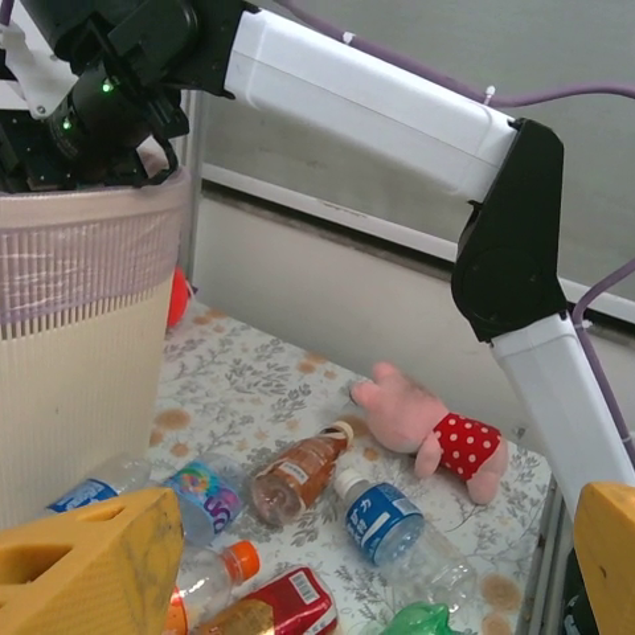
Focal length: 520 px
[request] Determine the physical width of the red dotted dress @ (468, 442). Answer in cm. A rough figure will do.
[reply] 7 centimetres.
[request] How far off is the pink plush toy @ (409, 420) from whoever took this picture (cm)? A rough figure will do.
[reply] 61 centimetres.
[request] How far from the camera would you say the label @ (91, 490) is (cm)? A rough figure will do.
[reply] 43 centimetres.
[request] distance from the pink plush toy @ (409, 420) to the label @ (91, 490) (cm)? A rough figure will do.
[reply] 33 centimetres.
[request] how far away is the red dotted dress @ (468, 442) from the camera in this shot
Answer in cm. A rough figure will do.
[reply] 60 centimetres.
